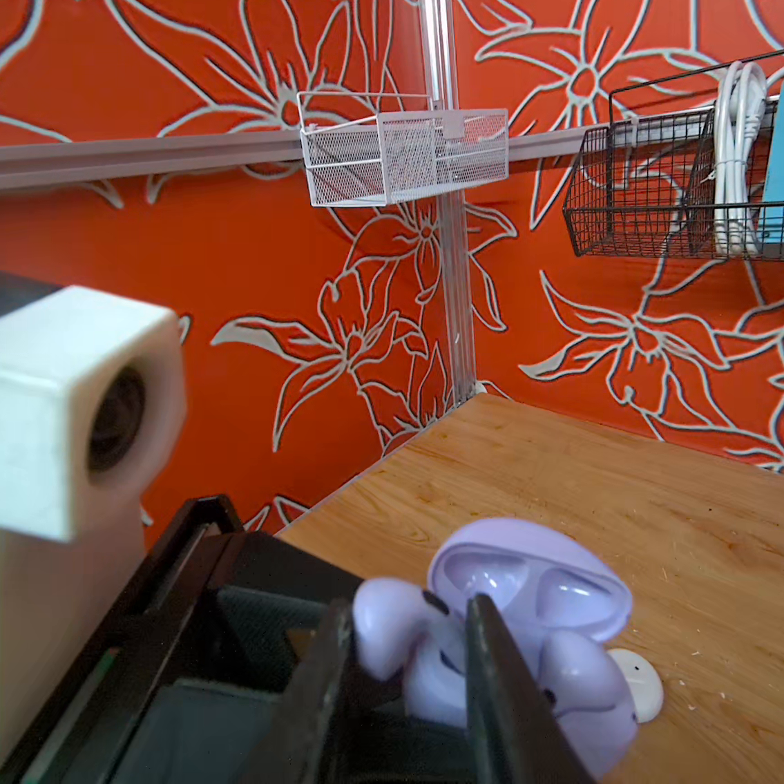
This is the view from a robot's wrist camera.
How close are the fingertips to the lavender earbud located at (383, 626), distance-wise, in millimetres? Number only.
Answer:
7
